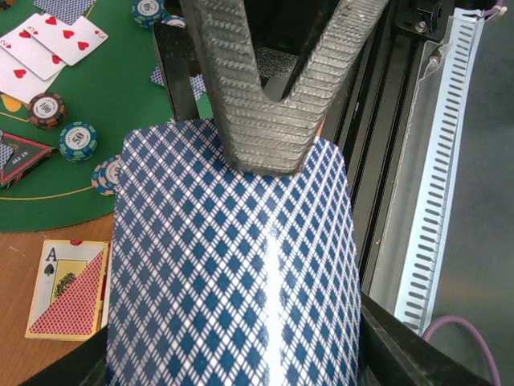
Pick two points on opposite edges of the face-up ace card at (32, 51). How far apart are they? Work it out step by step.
Physical size ≈ 3.2 cm
Opposite edges: (23, 63), (39, 43)
Size in the image = √((39 − 23)² + (63 − 43)²) = 26 px
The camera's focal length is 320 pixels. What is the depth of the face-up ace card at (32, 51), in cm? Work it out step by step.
Distance from the camera = focal length × physical size ÷ size in the image = 320 × 3.2 ÷ 26 = 39.4 cm
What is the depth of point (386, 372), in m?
0.06
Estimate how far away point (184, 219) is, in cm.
6.3
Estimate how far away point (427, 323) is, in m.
0.34
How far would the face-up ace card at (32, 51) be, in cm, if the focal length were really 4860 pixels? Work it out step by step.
Distance from the camera = focal length × physical size ÷ size in the image = 4860 × 3.2 ÷ 26 = 598.2 cm
